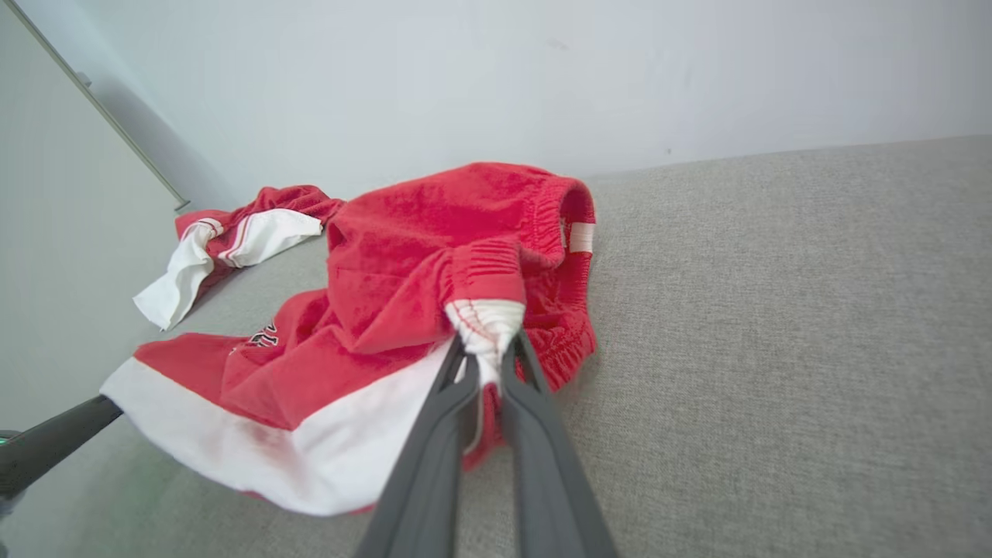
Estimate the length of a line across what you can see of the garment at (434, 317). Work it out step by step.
Actual size ~ 22.0 cm
Edge pixels: (207, 476), (592, 208)
Apparent size = sqrt((592 - 207)**2 + (476 - 208)**2) = 469 px
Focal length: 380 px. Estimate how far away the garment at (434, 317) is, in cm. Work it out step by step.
Distance = focal length * actual size / apparent size = 380 * 22.0 / 469 = 17.8 cm
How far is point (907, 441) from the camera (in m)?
0.12
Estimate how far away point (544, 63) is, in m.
0.52
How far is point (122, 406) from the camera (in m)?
0.20
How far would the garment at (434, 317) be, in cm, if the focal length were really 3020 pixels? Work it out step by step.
Distance = focal length * actual size / apparent size = 3020 * 22.0 / 469 = 141.7 cm
